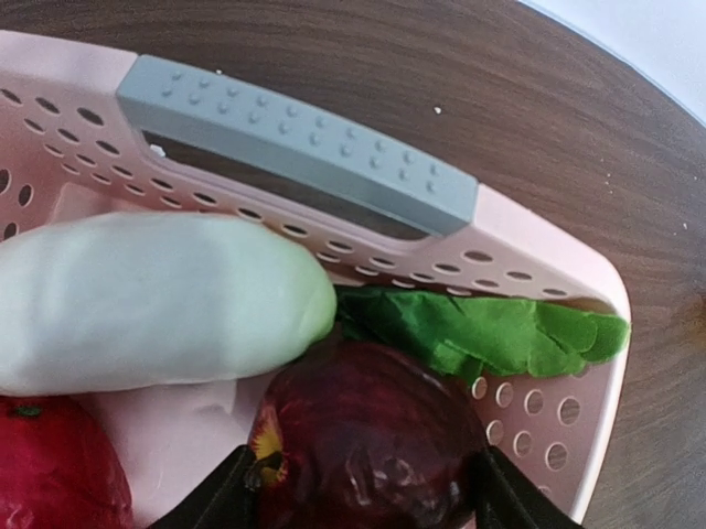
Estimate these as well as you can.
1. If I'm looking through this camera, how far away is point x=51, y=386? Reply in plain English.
In this image, the depth of point x=51, y=386 is roughly 7.4 centimeters.
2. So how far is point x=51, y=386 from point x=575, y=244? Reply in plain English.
From point x=51, y=386 to point x=575, y=244 it is 14.7 centimeters.
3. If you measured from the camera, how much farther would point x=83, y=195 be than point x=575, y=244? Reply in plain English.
The distance from the camera to point x=83, y=195 minus the distance to point x=575, y=244 comes out to 3.4 centimeters.
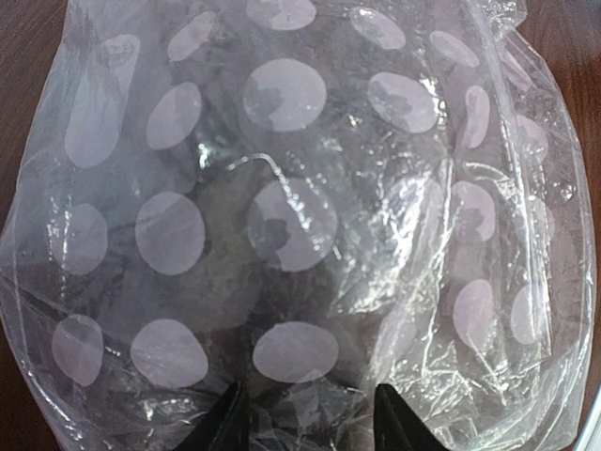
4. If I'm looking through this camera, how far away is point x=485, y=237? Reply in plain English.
In this image, the depth of point x=485, y=237 is roughly 11.1 centimeters.
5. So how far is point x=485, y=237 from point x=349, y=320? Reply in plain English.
From point x=485, y=237 to point x=349, y=320 it is 6.4 centimeters.
